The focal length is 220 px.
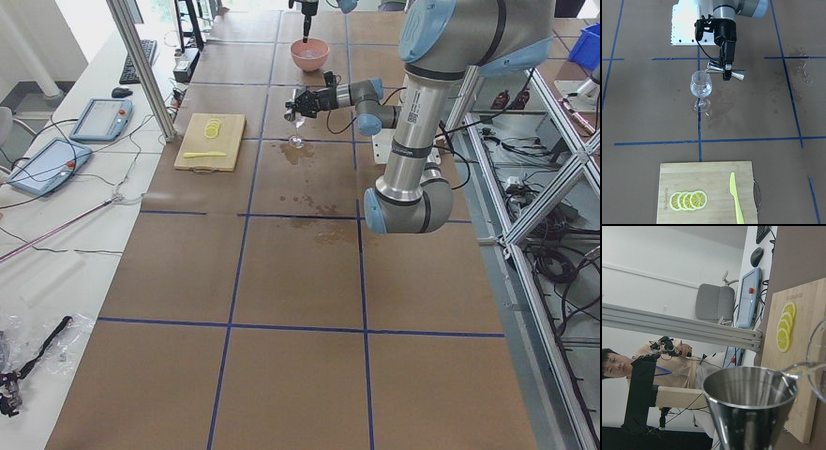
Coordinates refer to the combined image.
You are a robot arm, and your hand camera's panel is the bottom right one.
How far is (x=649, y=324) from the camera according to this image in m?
0.620

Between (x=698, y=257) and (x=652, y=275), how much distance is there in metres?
0.578

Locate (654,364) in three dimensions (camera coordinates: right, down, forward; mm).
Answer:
(-331, 150, 1238)

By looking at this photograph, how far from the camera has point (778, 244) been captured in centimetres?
68.8

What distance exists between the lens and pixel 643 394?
1231 mm

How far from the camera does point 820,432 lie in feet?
1.272

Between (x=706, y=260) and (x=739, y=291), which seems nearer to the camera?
(x=739, y=291)

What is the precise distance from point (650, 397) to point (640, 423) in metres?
0.155

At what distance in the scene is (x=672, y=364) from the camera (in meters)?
1.747

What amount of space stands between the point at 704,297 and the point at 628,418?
1607 mm

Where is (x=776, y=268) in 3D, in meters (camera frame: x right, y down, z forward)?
(0.197, -0.219, 0.672)

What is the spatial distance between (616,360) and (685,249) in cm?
162.9

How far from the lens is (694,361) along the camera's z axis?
5.871 ft

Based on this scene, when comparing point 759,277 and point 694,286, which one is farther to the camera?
point 694,286

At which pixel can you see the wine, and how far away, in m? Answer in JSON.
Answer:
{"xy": [805, 366], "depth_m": 0.167}

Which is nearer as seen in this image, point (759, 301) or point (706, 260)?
point (759, 301)

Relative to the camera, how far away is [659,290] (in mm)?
2524

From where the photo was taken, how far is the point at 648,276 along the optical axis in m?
2.488
